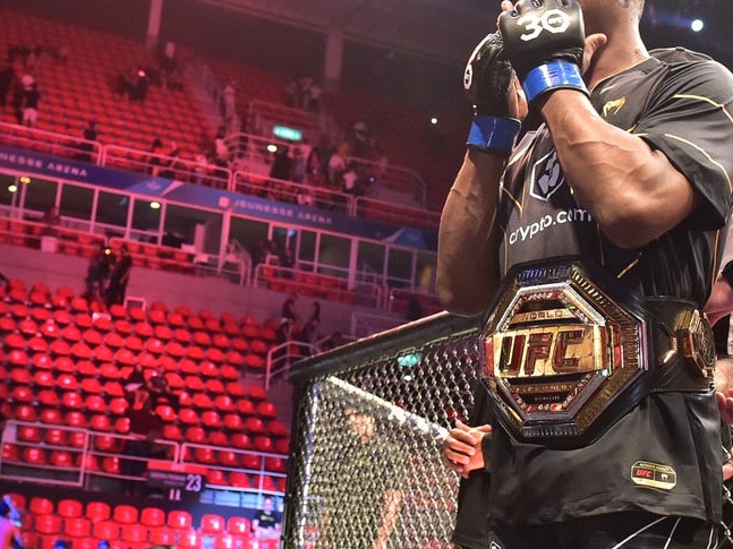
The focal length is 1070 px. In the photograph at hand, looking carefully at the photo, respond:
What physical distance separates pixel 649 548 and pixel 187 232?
65.2ft

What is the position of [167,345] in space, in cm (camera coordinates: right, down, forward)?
(-287, 102, 1591)

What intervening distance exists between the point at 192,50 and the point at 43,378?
1012 cm

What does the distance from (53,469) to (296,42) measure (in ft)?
40.6

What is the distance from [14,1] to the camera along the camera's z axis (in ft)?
71.2

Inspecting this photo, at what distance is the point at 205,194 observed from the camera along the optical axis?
18.5 m

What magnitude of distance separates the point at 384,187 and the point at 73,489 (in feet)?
31.2

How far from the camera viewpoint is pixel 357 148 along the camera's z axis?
69.8ft

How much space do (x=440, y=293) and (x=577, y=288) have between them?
1.52 feet

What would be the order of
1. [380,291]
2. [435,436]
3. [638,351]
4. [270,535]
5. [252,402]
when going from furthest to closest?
[380,291]
[252,402]
[270,535]
[435,436]
[638,351]

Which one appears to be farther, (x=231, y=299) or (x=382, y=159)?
(x=382, y=159)

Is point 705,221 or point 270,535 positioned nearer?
point 705,221

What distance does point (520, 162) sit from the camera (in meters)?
1.81

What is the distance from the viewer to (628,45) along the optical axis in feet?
6.04

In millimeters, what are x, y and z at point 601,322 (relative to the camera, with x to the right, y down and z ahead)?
(323, 66, 1457)

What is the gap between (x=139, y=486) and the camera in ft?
44.2

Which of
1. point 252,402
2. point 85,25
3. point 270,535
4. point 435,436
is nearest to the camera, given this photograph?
point 435,436

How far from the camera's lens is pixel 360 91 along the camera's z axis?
914 inches

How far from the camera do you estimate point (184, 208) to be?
68.3 feet

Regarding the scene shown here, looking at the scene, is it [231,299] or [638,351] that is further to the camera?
[231,299]

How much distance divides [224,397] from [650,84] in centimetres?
1396

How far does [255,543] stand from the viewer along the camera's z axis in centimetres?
1308

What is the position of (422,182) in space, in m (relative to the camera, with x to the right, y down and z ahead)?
(1.11, -1.83, 21.24)
